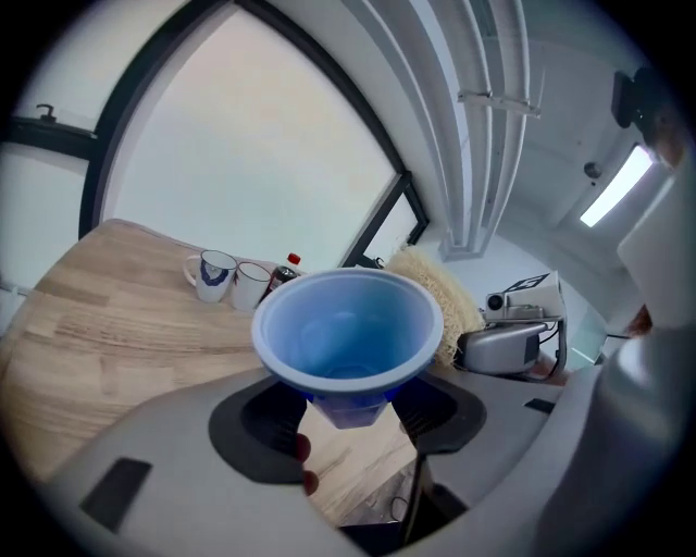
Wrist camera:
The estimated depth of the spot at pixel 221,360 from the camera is twenty-one centimetres.
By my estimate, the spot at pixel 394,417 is thirty centimetres from the camera.
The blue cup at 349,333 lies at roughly nine centimetres from the camera.
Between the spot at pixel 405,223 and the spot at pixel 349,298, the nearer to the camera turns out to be the spot at pixel 349,298.
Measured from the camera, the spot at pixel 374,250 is one hundred sixty-eight centimetres away.
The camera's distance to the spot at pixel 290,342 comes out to seven centimetres.
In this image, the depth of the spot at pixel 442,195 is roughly one hundred thirty centimetres.
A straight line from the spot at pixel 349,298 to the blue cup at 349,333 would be two centimetres long.
